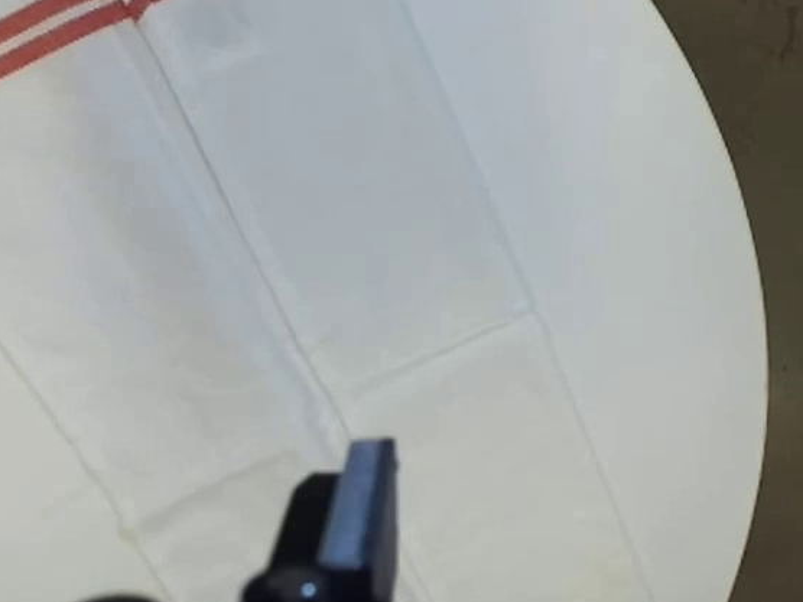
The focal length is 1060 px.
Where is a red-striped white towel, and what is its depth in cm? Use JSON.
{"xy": [117, 57], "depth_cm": 53.6}
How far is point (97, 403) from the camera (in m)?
0.589
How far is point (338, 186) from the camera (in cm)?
58.2
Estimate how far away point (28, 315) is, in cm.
56.5
